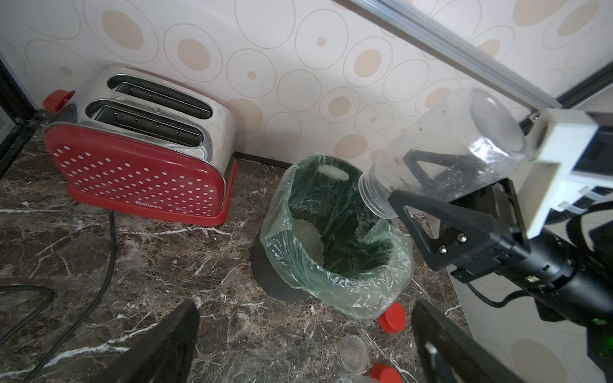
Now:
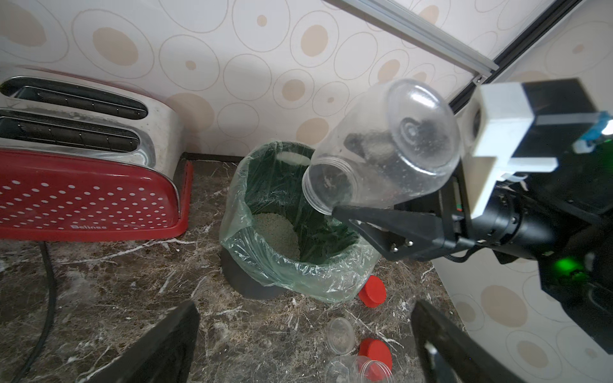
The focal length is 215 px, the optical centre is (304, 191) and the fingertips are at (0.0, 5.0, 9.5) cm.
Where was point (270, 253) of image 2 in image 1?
[305, 258]
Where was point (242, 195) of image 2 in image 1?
[286, 200]
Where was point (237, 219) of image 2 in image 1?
[279, 222]
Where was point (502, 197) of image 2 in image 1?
[558, 239]
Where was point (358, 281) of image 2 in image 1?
[383, 303]
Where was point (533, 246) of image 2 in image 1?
[584, 307]
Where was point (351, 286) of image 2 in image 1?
[377, 306]
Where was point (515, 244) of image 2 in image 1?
[564, 297]
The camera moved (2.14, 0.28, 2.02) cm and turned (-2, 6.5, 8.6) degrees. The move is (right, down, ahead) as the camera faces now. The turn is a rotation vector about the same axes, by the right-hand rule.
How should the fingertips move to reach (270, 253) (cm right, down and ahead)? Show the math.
In image 1: (305, 258)
Lens distortion: small
Without the rotation = (305, 258) rotated by (2, -6.5, -8.6) degrees = (290, 251)
Parallax in x = 290 - 270 = 20 px
Pixels from centre = 290 - 304 = -14 px
Depth = (focal length * move right - pixels from centre * move ahead) / parallax = (215 * 2.14 - (-14) * 2.02) / 20 = (460.1 - (-28.28)) / 20 = 488.38 / 20 = 24.4 cm
Right of the camera: about -3.8 cm
Down from the camera: about 6.6 cm
From the fingertips = (right, down, depth) - fingertips = (-3.8, 6.6, 24.4) - (0.0, 5.0, 9.5) = (-3.8, 1.6, 14.9) cm
If I closed now, would that point be between the fingertips? no
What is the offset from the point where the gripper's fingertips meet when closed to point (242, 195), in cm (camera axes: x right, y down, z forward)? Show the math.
In image 1: (286, 200)
Lens distortion: small
Without the rotation = (286, 200) rotated by (2, -6.5, -8.6) degrees = (262, 197)
Parallax in x = 262 - 242 = 20 px
Pixels from centre = 262 - 304 = -42 px
Depth = (focal length * move right - pixels from centre * move ahead) / parallax = (215 * 2.14 - (-42) * 2.02) / 20 = (460.1 - (-84.84)) / 20 = 544.94 / 20 = 27.2 cm
Right of the camera = (x - centre x) * depth / focal length = (242 - 304) * 27.2 / 215 = -7.8 cm
Down from the camera = (y - centre y) * depth / focal length = (195 - 191) * 27.2 / 215 = 0.5 cm
From the fingertips = (right, down, depth) - fingertips = (-7.8, 0.5, 27.2) - (0.0, 5.0, 9.5) = (-7.8, -4.5, 17.7) cm
If I closed now, would that point be between the fingertips? no
